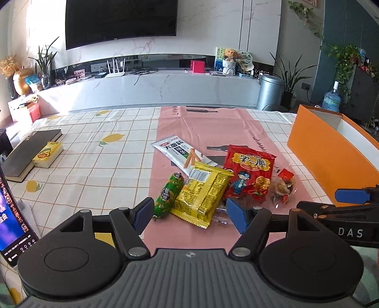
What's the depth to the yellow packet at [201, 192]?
The yellow packet at [201, 192] sits about 23.5 centimeters away.
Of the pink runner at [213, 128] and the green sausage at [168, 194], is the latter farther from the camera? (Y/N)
N.
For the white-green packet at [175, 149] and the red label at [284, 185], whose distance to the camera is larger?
The white-green packet sits farther back.
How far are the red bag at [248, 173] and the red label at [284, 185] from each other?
Looks like 6.5 centimeters.
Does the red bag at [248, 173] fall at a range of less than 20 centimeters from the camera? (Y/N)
N.
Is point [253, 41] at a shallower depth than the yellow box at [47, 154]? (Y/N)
N.
